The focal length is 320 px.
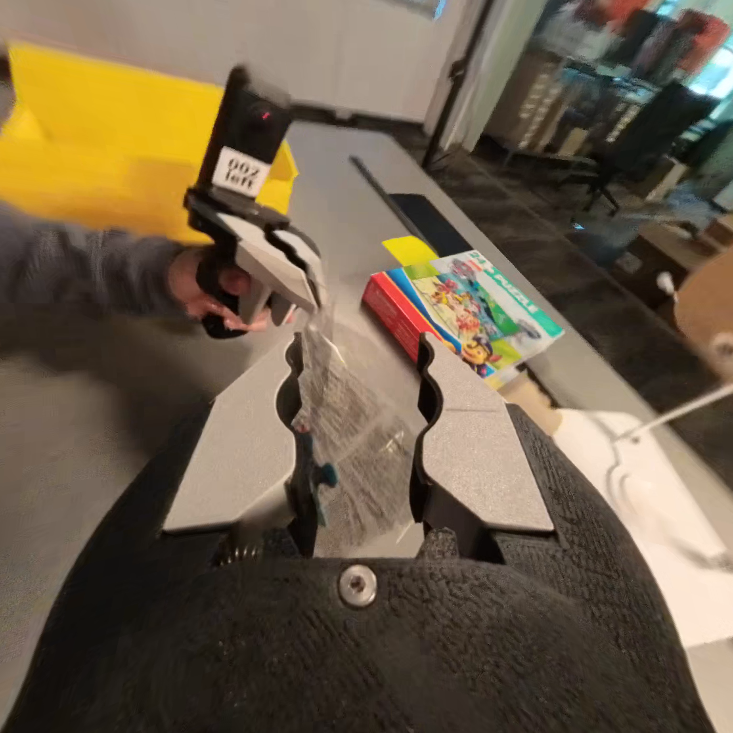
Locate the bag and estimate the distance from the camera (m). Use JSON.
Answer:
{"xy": [343, 420], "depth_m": 0.168}

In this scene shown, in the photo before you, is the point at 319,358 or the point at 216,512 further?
the point at 319,358

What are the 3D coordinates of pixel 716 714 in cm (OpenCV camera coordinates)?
(28.4, 28.2, 26.8)

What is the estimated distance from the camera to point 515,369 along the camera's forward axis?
43.4 cm

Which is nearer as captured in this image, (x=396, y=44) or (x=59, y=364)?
(x=59, y=364)

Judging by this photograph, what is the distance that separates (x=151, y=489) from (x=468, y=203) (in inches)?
109.89

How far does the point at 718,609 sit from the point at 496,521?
1.479 ft

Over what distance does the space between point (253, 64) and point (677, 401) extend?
339.3cm

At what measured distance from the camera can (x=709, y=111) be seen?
8.100 feet

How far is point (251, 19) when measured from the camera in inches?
80.98

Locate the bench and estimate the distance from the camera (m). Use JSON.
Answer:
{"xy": [351, 214], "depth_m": 0.538}

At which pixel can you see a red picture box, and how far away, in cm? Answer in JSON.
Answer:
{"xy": [454, 309], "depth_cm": 40.2}

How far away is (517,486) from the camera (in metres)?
0.070

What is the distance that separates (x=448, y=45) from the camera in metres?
2.724

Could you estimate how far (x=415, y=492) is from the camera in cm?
7.7

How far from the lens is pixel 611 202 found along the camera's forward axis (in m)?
3.572

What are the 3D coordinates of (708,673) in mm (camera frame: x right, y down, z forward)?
(295, 265, 284)

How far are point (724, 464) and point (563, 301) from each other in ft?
3.500

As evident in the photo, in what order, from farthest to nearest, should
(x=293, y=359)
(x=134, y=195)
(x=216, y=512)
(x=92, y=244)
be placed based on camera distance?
(x=134, y=195) → (x=92, y=244) → (x=293, y=359) → (x=216, y=512)

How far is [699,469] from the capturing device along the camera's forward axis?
42.5 cm
